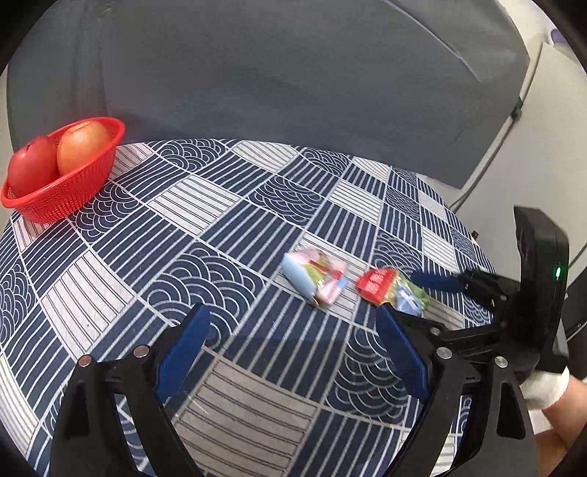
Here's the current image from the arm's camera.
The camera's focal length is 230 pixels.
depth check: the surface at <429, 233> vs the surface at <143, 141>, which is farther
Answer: The surface at <429, 233>.
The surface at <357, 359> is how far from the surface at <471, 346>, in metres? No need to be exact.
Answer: 0.09 metres.
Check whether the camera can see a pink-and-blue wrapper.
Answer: Yes.
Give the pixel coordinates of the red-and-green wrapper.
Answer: <393, 290>
